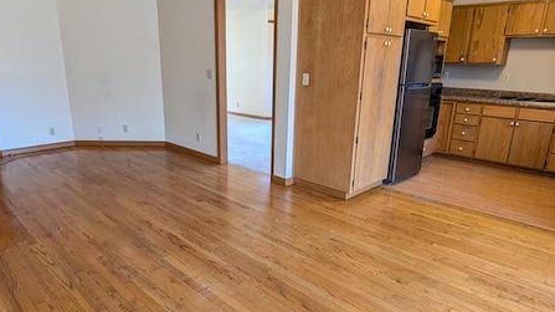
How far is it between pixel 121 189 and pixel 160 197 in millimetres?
503

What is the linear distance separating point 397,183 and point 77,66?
15.2 ft

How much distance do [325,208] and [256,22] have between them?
6.27 meters

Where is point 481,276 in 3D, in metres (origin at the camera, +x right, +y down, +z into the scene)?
(1.32, 0.78, 2.47)

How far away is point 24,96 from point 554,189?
664 centimetres

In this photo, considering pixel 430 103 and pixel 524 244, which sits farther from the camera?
pixel 430 103

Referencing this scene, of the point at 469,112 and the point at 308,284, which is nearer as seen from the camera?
the point at 308,284

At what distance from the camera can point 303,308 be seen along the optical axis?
208 centimetres

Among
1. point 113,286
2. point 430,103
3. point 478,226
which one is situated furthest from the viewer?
point 430,103

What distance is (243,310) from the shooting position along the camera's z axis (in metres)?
2.05

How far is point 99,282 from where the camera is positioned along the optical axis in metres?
2.25

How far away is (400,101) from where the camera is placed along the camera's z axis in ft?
12.9

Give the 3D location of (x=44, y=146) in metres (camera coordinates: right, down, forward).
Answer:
(-3.39, -0.14, 5.34)

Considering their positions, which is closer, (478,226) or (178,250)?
(178,250)

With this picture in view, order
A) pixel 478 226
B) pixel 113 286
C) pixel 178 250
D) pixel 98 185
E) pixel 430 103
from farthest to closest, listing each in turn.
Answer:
pixel 430 103, pixel 98 185, pixel 478 226, pixel 178 250, pixel 113 286

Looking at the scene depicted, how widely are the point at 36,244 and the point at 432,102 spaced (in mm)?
4535

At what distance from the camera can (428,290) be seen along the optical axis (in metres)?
2.29

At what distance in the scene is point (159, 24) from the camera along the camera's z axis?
531 centimetres

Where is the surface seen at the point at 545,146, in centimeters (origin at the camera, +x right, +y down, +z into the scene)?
(319, -11, 462)

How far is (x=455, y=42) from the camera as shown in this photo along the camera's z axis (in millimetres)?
5382

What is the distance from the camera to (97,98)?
18.1ft

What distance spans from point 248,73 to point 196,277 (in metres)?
7.24

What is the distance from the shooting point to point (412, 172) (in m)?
4.46
